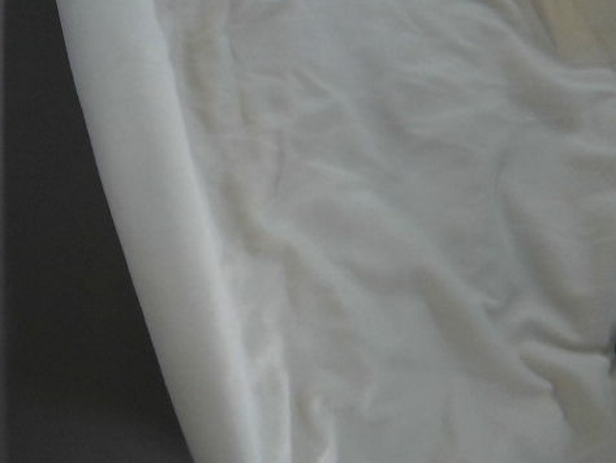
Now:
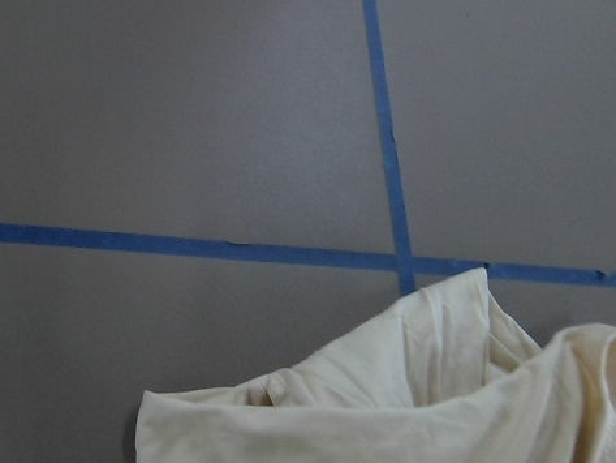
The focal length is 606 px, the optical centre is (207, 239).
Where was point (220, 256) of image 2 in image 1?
out of view
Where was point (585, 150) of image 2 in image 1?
out of view
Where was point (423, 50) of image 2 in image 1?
out of view
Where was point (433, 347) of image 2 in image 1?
out of view
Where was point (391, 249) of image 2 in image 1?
out of view
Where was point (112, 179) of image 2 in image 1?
out of view
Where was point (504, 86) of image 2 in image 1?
out of view
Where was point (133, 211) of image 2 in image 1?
out of view
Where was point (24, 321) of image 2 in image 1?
out of view
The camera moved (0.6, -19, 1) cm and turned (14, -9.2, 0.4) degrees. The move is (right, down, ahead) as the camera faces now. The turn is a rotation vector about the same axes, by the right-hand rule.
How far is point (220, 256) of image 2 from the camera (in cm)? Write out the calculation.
Match in image 1: out of view, so can't triangulate
Estimated depth ≈ 32.3 cm
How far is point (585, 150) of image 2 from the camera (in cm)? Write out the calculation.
Match in image 1: out of view, so can't triangulate
Estimated depth ≈ 39.8 cm
